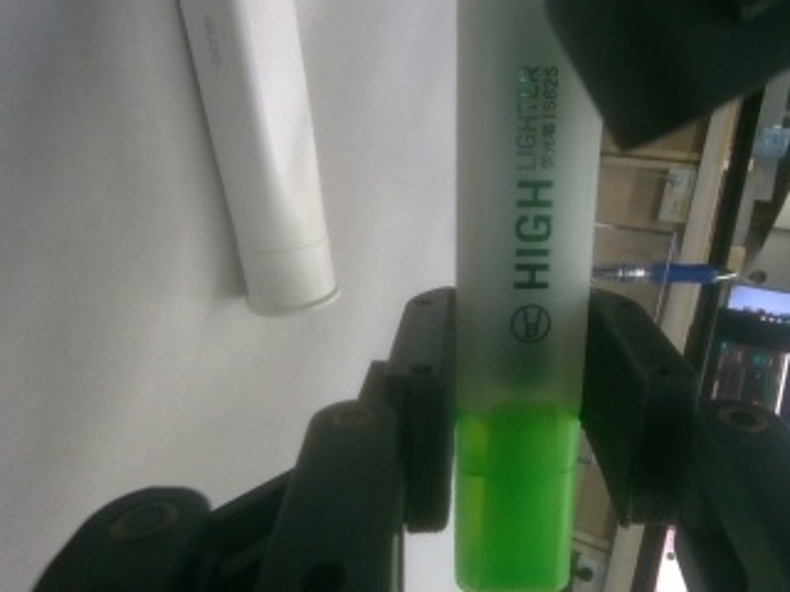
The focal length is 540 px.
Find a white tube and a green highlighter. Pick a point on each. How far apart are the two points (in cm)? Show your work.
White tube: pixel (243, 43), depth ≈ 11.8 cm
Green highlighter: pixel (527, 117), depth ≈ 7.2 cm
Difference in the image plane ≈ 6.6 cm
Depth difference = 11.8 − 7.2 = 4.6 cm
Distance = √(difference in the image plane² + depth difference²) = √(6.6² + 4.6²) = 8.0 cm
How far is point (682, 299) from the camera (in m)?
1.524
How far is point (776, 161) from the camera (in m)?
3.551
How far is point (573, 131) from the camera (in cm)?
7.4
